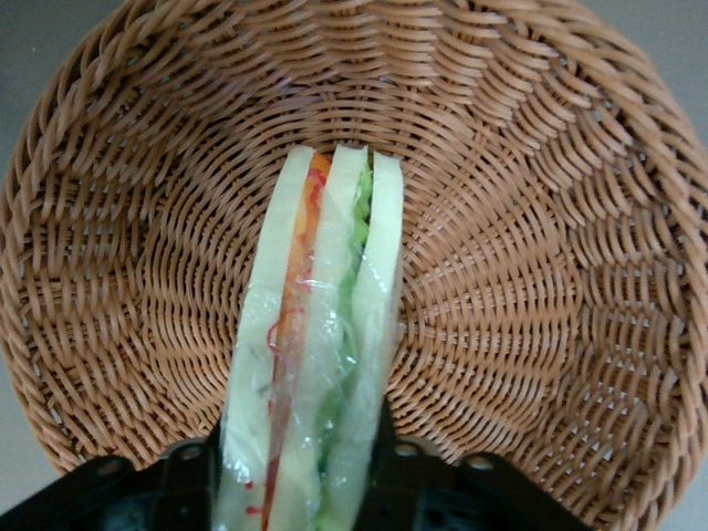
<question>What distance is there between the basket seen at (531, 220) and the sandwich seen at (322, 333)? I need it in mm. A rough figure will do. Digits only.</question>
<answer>110</answer>
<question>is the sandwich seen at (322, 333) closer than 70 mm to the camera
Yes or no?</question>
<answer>no</answer>
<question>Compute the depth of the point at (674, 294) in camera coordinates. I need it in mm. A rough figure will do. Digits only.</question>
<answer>155</answer>
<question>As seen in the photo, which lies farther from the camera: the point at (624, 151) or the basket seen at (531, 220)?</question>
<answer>basket seen at (531, 220)</answer>
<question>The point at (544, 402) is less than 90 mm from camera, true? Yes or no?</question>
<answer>no</answer>
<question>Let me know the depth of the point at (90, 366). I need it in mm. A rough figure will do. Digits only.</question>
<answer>209</answer>
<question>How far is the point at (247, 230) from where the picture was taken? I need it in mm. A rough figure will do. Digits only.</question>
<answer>205</answer>
